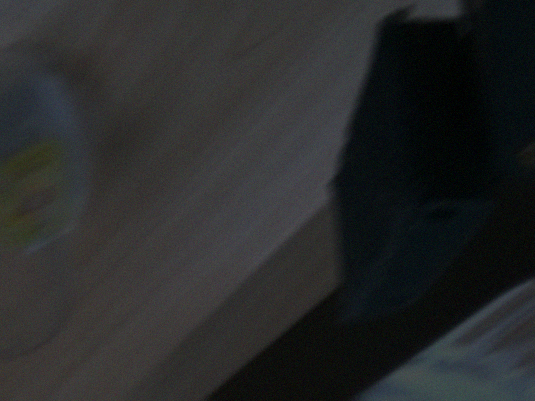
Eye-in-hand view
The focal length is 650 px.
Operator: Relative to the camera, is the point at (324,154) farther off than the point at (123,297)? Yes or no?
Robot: No.
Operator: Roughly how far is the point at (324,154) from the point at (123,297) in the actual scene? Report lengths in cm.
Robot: Around 11.3 centimeters, point to point.
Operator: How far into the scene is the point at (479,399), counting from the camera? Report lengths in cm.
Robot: Looks like 25.0 centimeters.
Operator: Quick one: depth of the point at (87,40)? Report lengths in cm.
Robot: Somewhere near 22.5 centimeters.
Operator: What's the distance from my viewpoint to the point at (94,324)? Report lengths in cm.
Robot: It's 29.8 centimeters away.
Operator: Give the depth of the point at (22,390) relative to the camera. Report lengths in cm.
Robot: That's 32.4 centimeters.
